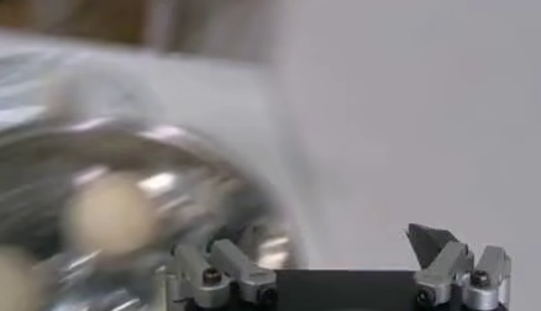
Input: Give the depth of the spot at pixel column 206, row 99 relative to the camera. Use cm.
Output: 74.7 cm
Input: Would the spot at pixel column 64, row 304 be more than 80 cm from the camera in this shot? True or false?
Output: false
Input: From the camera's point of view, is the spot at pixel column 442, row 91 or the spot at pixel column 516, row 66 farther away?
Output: the spot at pixel column 442, row 91
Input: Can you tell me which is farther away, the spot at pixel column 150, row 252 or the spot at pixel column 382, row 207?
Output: the spot at pixel column 382, row 207
